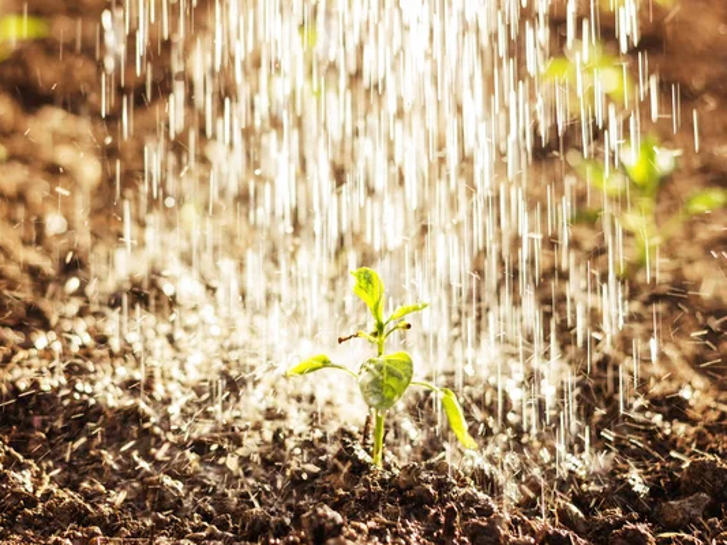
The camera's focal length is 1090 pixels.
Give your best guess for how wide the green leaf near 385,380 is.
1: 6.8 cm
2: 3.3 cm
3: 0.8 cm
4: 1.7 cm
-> 2
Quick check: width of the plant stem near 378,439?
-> 0.5 cm
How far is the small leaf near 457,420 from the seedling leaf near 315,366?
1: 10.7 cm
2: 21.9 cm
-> 1
